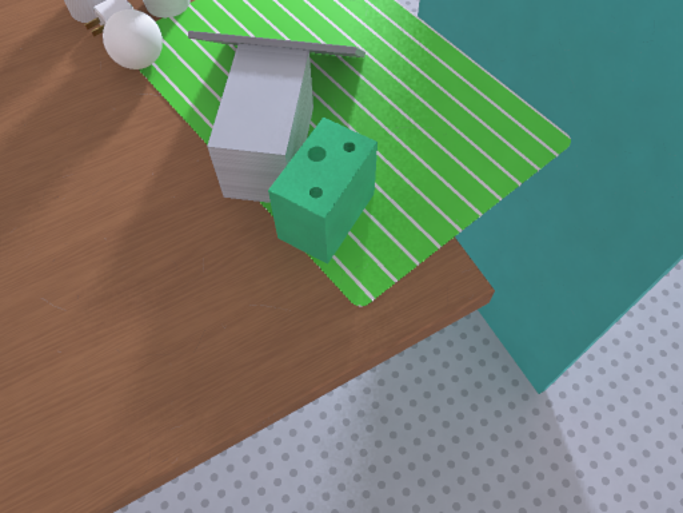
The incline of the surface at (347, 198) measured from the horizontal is 89 deg.
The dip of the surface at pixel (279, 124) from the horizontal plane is 0 deg.
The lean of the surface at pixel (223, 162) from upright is 0 deg.
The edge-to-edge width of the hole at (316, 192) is 0.010 m.
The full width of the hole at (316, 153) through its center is 0.014 m.
